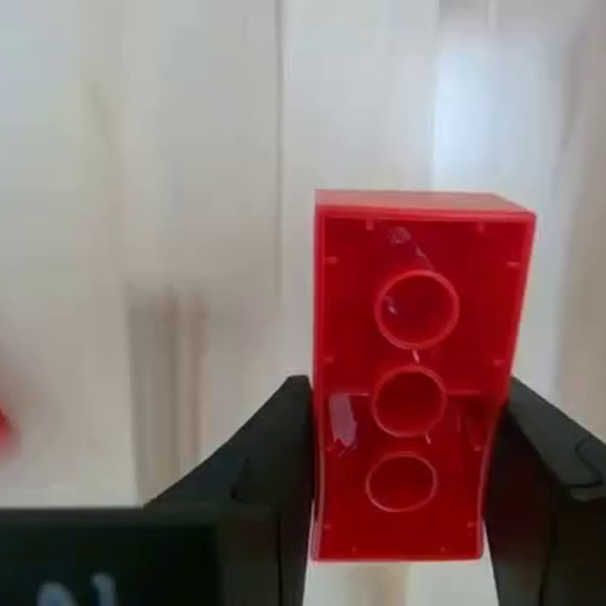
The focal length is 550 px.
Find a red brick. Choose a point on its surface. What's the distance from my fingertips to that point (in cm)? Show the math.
Where the fingertips would meet: at (377, 396), depth ~ 10.9 cm
Red brick: at (416, 364), depth ~ 8.0 cm
Ahead = object depth - fingertip depth = 8.0 - 10.9 = -2.9 cm
Right of the fingertips ~ 0.3 cm
Down from the fingertips ~ -0.9 cm
Total distance = sqrt(ahead**2 + right**2 + down**2) = sqrt((-2.9)**2 + 0.3**2 + (-0.9)**2) = 3.1 cm
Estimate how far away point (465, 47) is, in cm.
15.2
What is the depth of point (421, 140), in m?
0.155
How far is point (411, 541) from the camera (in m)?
0.092
